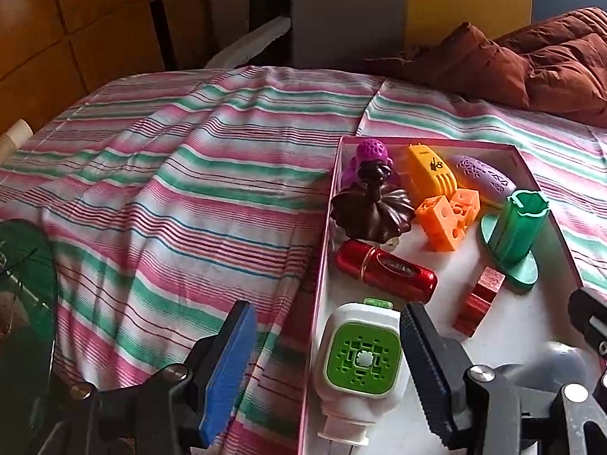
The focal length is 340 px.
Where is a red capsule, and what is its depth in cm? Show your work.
Pixel: (386, 270)
Endpoints: (337, 251), (434, 292)
Apparent span = √((434 − 337)² + (292 − 251)²) = 105 px
True span ≈ 7.2 cm
Distance = focal length × true span / apparent span = 340 × 7.2 / 105 = 23.3 cm
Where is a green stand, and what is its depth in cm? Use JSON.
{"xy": [518, 231], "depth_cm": 21.3}
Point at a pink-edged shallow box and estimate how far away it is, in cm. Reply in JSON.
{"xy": [312, 328], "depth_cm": 18.7}
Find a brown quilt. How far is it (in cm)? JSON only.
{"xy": [553, 66], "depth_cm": 42.5}
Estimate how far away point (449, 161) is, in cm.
30.0
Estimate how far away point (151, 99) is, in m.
0.534
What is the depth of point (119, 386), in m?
0.184
